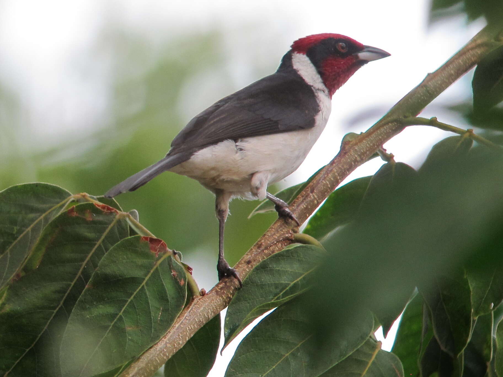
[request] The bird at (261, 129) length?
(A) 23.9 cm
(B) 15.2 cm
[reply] (B) 15.2 cm
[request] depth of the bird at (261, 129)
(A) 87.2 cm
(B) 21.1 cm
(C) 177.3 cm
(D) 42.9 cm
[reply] (D) 42.9 cm
